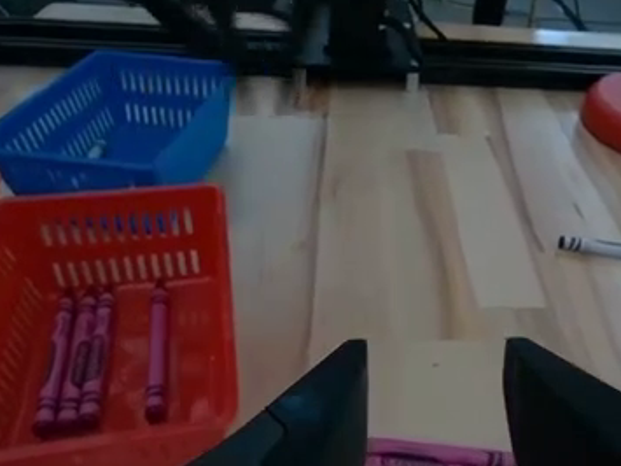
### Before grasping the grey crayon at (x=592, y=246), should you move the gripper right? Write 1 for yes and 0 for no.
1

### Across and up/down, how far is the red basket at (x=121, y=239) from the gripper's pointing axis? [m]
The gripper should go 0.150m left and 0.036m down.

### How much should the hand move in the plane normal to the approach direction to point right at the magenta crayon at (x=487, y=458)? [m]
Shift 0.034m right and 0.109m down.

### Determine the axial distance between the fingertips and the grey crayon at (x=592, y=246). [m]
0.254m ahead.

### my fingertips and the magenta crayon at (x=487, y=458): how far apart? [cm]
The magenta crayon at (x=487, y=458) is 15.5cm away.

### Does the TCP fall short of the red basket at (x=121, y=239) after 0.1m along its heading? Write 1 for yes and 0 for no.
1

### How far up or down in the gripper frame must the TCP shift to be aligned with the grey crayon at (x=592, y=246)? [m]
It's 0.062m down in the gripper's frame.

